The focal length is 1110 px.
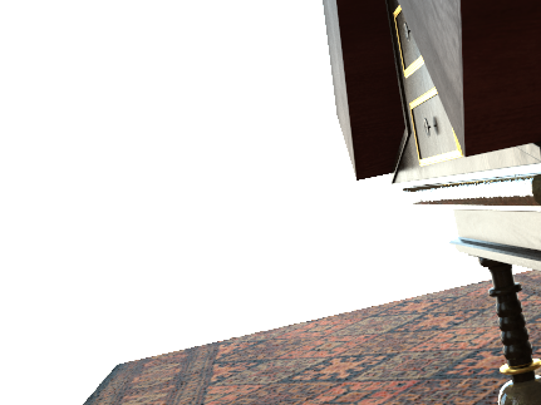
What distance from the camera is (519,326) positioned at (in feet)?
8.88

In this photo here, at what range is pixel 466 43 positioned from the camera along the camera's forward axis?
1.27m

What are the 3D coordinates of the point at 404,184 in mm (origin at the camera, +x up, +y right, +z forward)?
(43, 326, 2685)

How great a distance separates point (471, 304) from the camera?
360 inches

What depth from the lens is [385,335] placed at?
27.7ft

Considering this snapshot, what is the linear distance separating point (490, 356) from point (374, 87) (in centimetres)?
423

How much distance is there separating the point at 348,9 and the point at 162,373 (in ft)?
23.1

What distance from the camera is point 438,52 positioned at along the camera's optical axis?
1419 mm

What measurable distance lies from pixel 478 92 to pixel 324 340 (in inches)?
306

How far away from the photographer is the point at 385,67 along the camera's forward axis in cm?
265

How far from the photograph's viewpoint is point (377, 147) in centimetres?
284

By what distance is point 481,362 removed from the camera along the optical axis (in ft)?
21.1

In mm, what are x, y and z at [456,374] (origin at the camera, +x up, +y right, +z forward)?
(-988, 1063, 6296)

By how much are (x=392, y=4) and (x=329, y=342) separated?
260 inches

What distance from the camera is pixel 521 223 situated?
2.10 metres

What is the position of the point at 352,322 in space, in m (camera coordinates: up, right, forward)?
(-1.05, 0.71, 9.67)

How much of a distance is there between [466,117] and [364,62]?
1299mm
